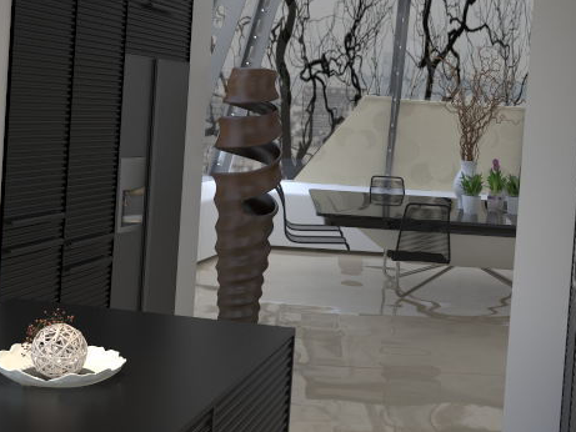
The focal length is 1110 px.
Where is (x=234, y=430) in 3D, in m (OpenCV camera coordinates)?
(-0.14, 0.57, 3.02)

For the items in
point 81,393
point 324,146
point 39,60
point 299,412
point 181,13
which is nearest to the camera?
point 81,393

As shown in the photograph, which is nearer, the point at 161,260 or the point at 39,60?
the point at 39,60

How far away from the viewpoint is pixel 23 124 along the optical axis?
4764 millimetres

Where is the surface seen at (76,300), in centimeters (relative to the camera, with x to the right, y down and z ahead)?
(-104, 41, 550)

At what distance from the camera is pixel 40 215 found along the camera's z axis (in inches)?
198

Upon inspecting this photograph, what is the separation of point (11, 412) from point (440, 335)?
5.79 metres

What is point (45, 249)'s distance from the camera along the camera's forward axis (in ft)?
16.7

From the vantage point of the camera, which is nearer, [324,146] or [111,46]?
[111,46]

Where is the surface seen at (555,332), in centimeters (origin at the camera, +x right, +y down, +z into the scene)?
(131, 57, 543)

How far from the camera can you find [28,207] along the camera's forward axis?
488 cm

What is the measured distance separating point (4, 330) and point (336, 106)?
29.9 feet

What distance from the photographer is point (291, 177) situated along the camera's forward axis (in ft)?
41.2

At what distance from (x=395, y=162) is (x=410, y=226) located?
4.04 meters

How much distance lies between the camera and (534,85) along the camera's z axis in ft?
17.5

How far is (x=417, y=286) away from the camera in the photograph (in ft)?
31.7

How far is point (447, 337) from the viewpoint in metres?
7.98

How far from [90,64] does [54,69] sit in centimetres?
39

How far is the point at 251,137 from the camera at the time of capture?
297 inches

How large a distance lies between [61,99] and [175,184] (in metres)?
1.65

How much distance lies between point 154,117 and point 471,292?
4694 millimetres

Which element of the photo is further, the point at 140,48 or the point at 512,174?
the point at 512,174

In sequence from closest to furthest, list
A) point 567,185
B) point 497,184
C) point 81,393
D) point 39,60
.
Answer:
1. point 81,393
2. point 39,60
3. point 567,185
4. point 497,184
